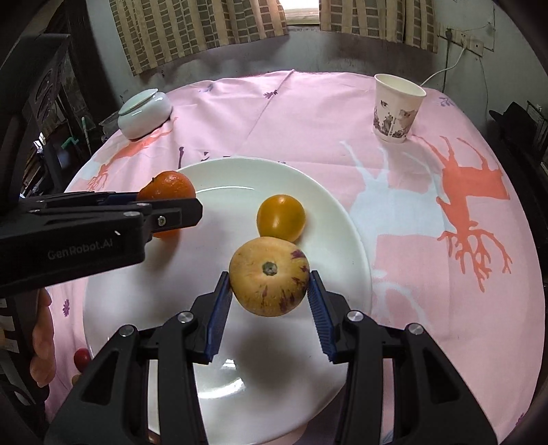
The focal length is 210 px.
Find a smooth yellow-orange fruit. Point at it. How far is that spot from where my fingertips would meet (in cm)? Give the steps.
Where the fingertips would meet: pixel (273, 281), depth ≈ 12.9 cm
Smooth yellow-orange fruit: pixel (281, 217), depth ≈ 15.3 cm
Forward = object depth - fingertip depth = 15.3 - 12.9 = 2.4 cm
Right of the fingertips ≈ 0.6 cm
Down from the fingertips ≈ -4.1 cm
Straight-line distance = sqrt(forward^2 + right^2 + down^2) = sqrt(2.4^2 + 0.6^2 + (-4.1)^2) = 4.8 cm
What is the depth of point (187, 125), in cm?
34.6
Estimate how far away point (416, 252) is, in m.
0.150
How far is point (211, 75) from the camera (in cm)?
88.5
